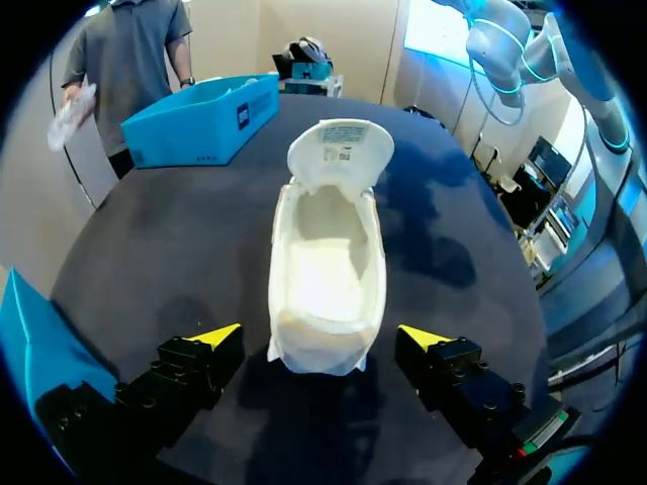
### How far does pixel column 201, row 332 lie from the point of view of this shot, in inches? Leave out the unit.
7.5

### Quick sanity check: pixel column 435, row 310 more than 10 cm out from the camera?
yes

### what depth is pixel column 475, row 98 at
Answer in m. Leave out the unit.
1.243

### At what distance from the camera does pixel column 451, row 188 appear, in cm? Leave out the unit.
39.6

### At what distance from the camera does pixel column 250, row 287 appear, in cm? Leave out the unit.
23.0

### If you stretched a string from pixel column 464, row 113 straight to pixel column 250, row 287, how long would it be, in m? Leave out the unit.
2.316

